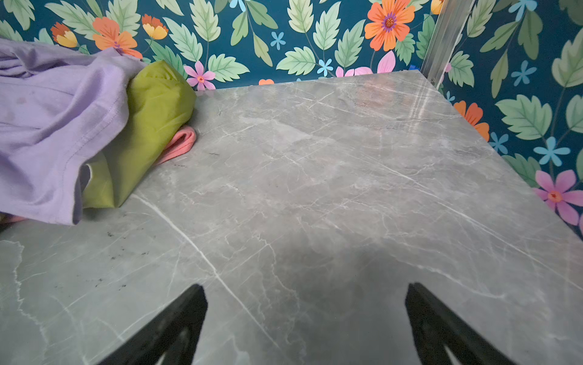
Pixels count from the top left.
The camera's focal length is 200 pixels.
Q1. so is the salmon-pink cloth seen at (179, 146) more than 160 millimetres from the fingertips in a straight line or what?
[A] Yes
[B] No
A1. A

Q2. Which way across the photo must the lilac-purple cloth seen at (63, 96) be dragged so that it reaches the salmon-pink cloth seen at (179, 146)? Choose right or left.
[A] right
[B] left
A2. A

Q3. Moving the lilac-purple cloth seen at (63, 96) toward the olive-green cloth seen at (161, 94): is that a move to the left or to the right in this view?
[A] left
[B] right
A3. B

